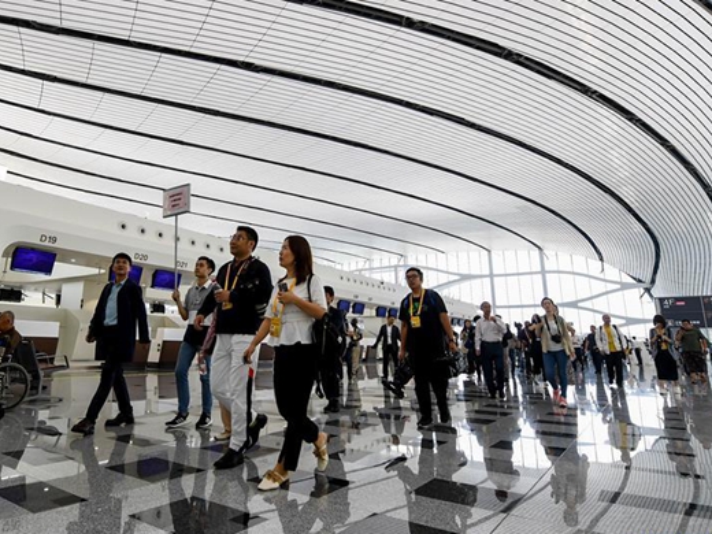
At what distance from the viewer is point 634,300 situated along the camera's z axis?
4233 cm

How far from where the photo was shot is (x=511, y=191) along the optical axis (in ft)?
88.6

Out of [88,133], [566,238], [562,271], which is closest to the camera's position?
[88,133]

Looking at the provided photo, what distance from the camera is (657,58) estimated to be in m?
13.7

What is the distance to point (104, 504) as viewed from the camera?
2.16 metres

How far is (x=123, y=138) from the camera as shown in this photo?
67.5 feet

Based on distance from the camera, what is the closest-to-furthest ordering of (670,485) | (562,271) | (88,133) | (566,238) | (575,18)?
1. (670,485)
2. (575,18)
3. (88,133)
4. (566,238)
5. (562,271)

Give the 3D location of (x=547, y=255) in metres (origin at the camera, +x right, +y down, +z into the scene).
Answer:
(18.29, -1.12, 44.89)

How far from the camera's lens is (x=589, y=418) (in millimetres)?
5156

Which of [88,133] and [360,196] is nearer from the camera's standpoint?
[88,133]

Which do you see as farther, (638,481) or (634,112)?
(634,112)

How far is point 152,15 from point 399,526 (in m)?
13.6

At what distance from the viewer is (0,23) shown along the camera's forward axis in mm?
11889

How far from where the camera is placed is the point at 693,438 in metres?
4.00

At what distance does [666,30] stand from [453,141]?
8.99 m

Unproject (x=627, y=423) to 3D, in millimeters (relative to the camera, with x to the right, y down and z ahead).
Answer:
(2764, 1598, 4797)

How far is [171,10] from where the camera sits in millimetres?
11686

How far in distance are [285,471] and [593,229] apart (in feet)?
112

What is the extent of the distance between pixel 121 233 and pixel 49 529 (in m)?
11.2

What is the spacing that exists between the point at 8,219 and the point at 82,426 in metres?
7.63

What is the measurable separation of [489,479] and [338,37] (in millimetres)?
13017

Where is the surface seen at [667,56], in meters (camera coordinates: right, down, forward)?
(8.94, -6.04, 13.57)

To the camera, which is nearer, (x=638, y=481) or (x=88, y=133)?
(x=638, y=481)
